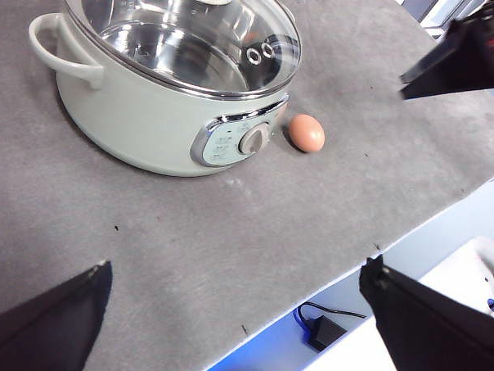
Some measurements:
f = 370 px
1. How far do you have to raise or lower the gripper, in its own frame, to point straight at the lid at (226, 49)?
8.1 cm up.
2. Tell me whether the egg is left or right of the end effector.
Right.
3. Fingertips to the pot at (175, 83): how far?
Approx. 21.0 cm.
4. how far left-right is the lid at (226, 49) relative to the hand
1.5 cm left.
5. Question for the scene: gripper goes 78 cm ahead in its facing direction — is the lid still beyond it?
No.
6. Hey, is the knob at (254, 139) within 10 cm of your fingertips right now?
No.
